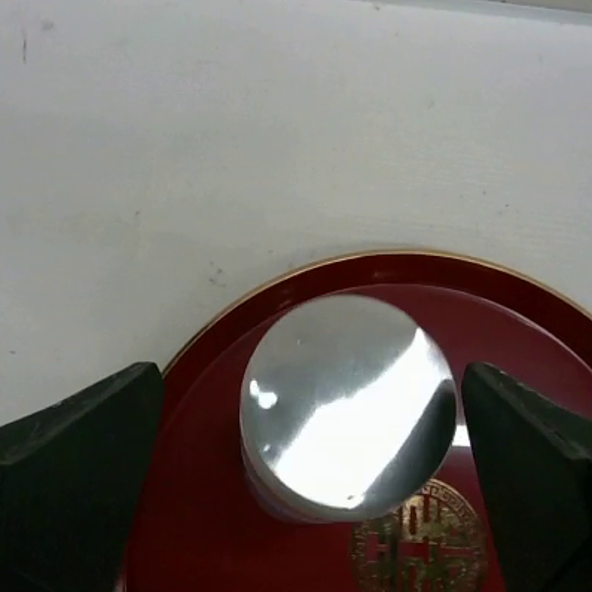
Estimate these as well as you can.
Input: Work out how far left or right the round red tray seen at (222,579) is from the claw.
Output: Roughly 45 mm to the left for the round red tray seen at (222,579).
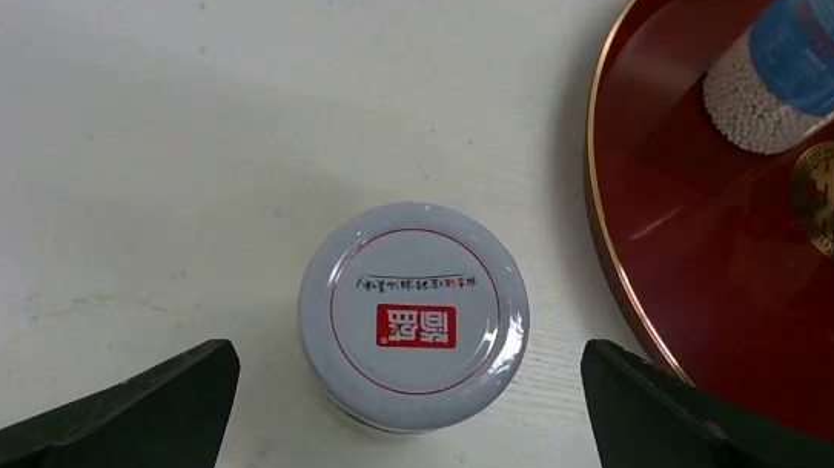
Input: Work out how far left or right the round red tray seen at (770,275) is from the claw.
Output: Roughly 167 mm to the right for the round red tray seen at (770,275).
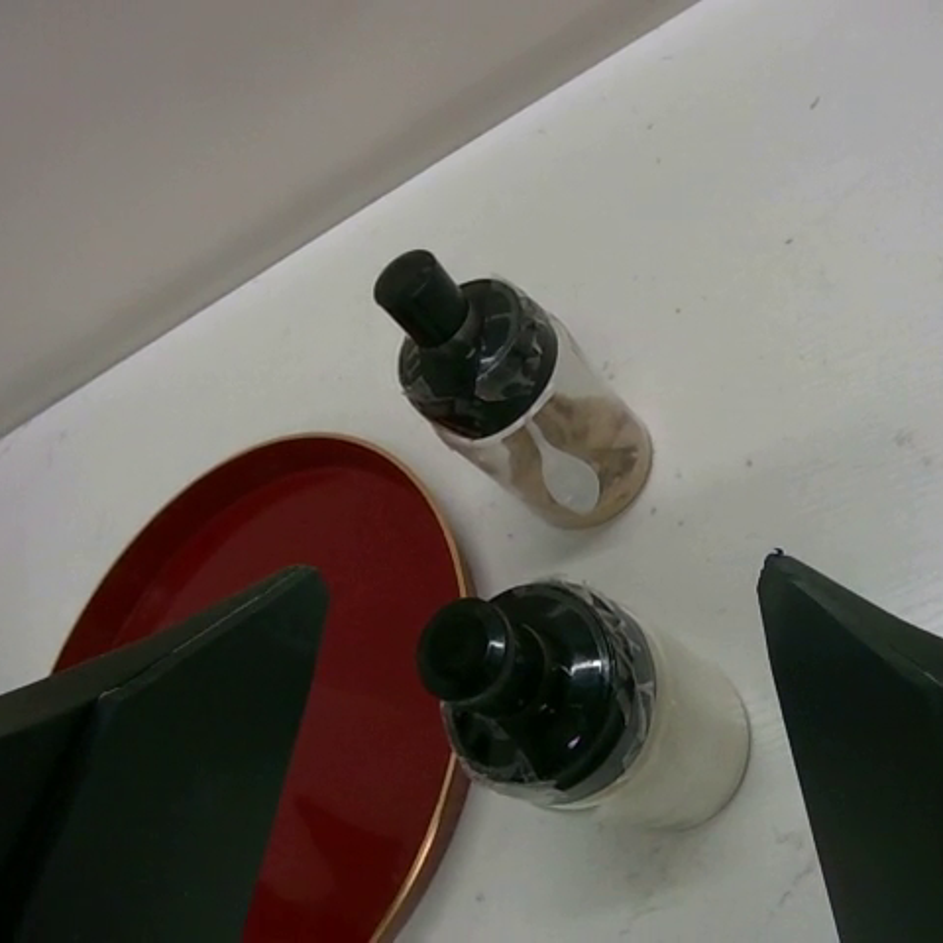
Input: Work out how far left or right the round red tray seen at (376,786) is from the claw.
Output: Roughly 78 mm to the left for the round red tray seen at (376,786).
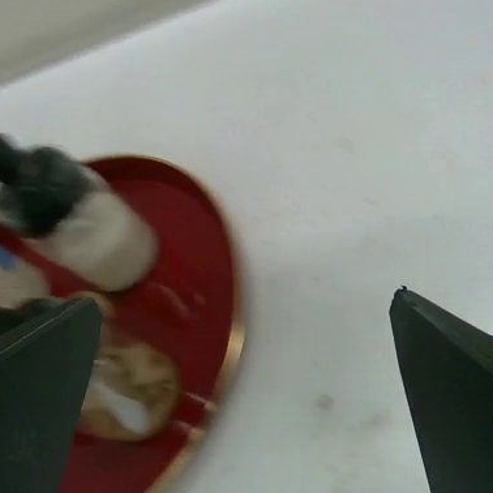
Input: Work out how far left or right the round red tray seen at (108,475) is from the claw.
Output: Roughly 95 mm to the left for the round red tray seen at (108,475).
